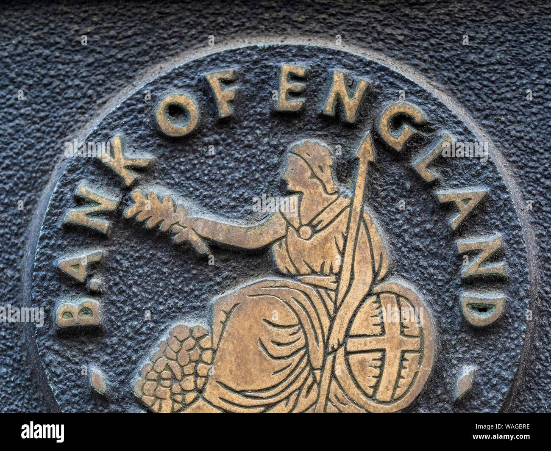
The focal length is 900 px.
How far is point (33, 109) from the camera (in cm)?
38.3
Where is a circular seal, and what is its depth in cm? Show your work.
Position in the image: (281, 244)
Edges: (38, 248), (524, 244)
Apparent size = sqrt((524 - 38)^2 + (248 - 244)^2) = 486 px
Physical size ≈ 19.6 cm
Distance = focal length * physical size / apparent size = 900 * 19.6 / 486 = 36.3 cm
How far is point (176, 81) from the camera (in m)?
0.373
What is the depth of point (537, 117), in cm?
38.1
